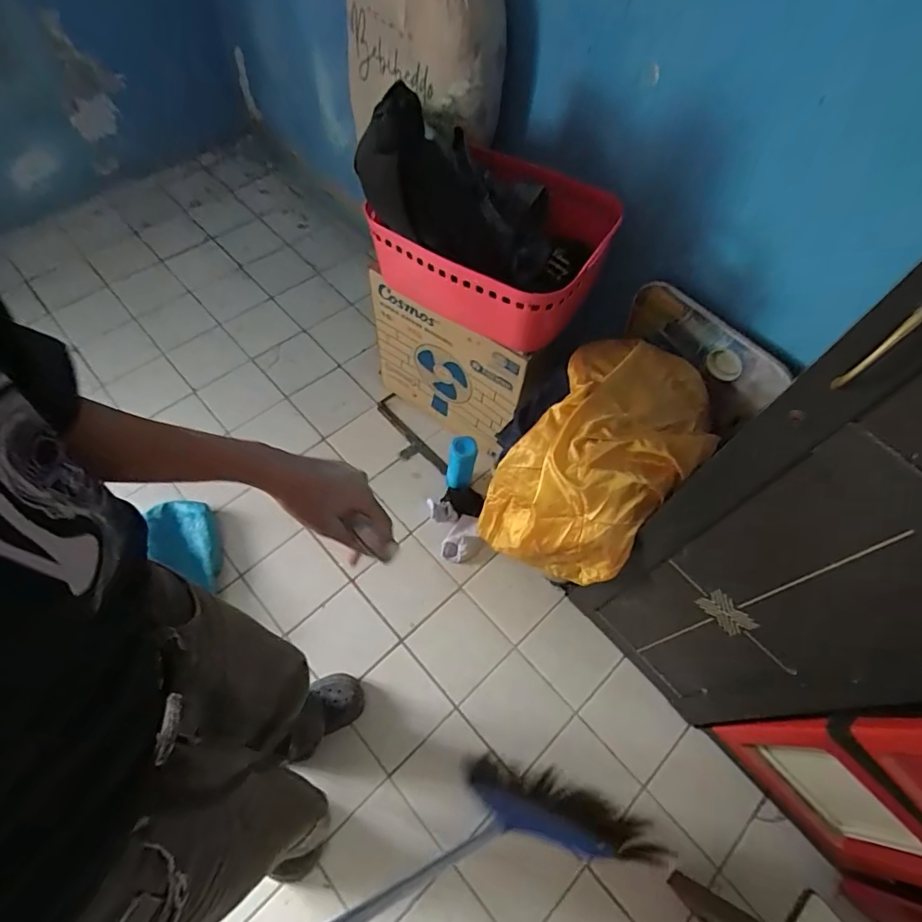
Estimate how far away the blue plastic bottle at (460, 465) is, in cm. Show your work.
Opposite edges: (465, 435), (458, 489)
True size ≈ 14.7 cm
Apparent size = √((465 − 458)² + (489 − 435)²) = 54 px
Focal length ≈ 500 px
Distance = focal length × true size / apparent size = 500 × 14.7 / 54 = 136.1 cm
